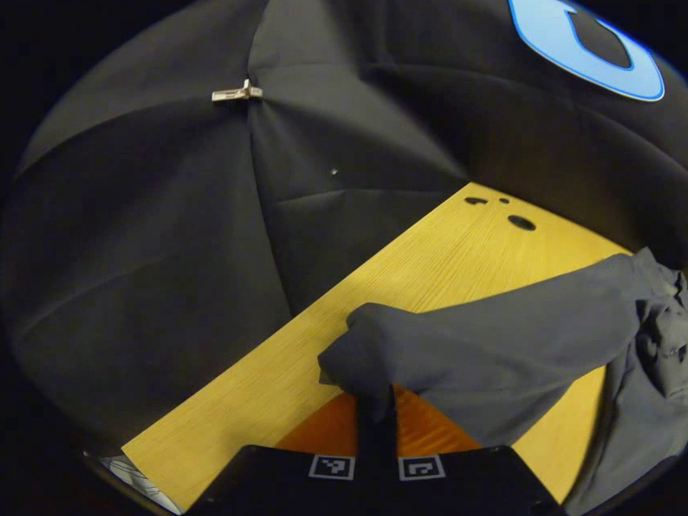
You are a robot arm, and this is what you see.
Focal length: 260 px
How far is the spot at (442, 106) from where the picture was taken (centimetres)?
About 40.1 cm.
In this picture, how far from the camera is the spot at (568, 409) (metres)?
About 0.111 m.
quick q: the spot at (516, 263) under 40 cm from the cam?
Yep.
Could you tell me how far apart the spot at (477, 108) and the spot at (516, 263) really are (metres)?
About 0.338 m.
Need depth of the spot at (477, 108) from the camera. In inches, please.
About 14.1 in.
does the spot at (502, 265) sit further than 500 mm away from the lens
Nope.
